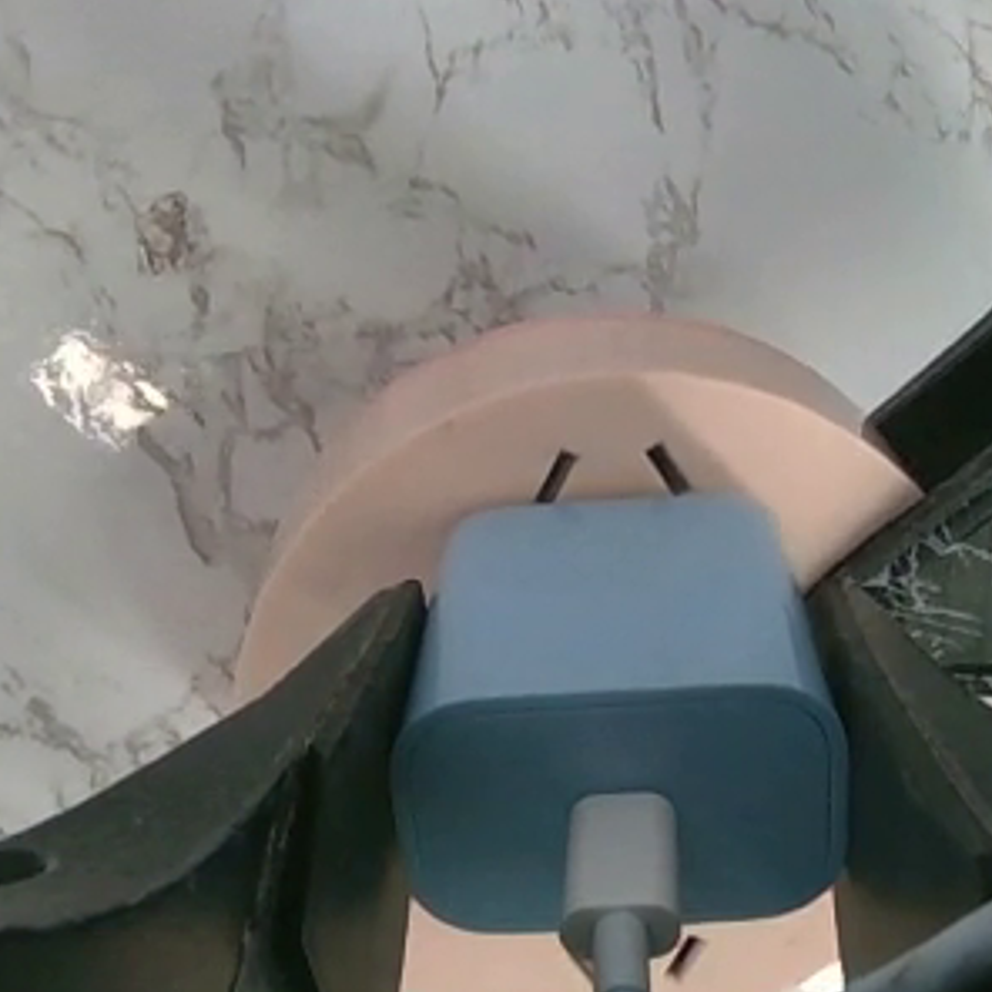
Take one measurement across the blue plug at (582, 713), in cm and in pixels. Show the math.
Actual span ≈ 3.8 cm
Endpoints: (408, 718), (834, 707)
Apparent span = √((834 - 408)² + (718 - 707)²) = 426 px
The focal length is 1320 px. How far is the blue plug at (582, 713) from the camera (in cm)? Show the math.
Distance from the camera = focal length × actual span / apparent span = 1320 × 3.8 / 426 = 11.8 cm
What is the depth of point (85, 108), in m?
0.199
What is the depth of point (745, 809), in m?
0.120
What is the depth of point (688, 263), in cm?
26.2
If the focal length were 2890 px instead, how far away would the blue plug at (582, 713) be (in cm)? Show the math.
Distance from the camera = focal length × actual span / apparent span = 2890 × 3.8 / 426 = 25.8 cm
